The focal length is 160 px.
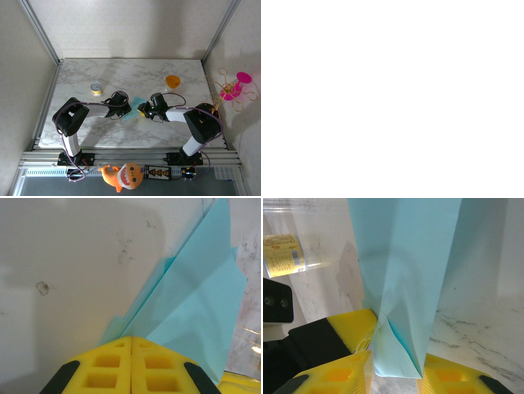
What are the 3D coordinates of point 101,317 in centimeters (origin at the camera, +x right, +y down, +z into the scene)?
(-1.4, 1.1, 7.7)

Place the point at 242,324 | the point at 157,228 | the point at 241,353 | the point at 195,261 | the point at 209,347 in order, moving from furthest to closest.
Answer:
the point at 241,353
the point at 242,324
the point at 209,347
the point at 195,261
the point at 157,228

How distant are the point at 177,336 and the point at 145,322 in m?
0.040

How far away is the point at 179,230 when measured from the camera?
0.305ft

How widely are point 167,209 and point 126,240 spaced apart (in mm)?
31

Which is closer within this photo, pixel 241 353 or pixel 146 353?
pixel 146 353

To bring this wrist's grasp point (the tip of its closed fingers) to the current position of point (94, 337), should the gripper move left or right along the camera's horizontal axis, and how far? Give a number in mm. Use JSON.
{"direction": "left", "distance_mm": 18}

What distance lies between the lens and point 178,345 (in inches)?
4.89

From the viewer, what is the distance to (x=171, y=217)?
8.7cm

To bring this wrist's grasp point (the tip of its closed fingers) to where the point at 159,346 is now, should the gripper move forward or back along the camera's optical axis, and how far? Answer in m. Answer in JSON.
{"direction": "back", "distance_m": 0.019}

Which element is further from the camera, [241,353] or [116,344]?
[241,353]

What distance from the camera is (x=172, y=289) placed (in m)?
0.104

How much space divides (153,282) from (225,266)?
0.287 ft

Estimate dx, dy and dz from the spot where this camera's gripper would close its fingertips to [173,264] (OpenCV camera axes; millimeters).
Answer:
(26, -49, 3)

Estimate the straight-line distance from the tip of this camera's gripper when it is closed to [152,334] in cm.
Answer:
1.6

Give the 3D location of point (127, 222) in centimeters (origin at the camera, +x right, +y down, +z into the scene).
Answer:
(-0.1, -3.3, 7.2)

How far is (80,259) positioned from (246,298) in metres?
0.214

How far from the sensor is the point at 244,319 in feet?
0.713

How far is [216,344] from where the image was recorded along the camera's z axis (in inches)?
6.75

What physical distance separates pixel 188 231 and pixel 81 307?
7.8 centimetres

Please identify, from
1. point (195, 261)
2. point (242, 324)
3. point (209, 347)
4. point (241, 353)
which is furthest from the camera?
point (241, 353)

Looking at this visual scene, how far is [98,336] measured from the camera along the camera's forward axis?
7.9 centimetres

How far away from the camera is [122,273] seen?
0.078 metres

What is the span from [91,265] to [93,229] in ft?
0.046

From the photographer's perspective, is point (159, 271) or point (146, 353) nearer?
point (146, 353)

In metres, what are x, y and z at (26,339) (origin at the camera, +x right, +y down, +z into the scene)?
(-0.039, 0.017, 0.059)

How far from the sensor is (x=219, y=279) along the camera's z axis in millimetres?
139
